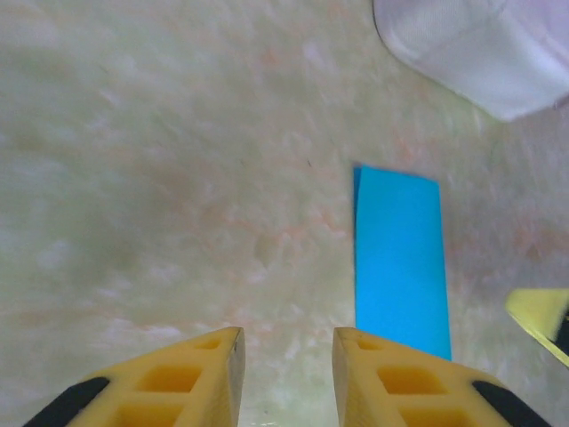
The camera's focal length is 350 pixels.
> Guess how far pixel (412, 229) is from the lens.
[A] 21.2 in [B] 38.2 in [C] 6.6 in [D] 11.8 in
D
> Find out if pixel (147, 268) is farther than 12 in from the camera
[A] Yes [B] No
B
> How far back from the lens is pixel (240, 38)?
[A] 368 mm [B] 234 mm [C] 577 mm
B
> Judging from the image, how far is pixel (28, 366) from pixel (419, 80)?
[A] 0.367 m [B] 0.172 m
A
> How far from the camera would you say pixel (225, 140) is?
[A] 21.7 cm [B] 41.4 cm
A
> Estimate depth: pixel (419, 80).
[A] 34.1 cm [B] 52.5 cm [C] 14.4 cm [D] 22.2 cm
A
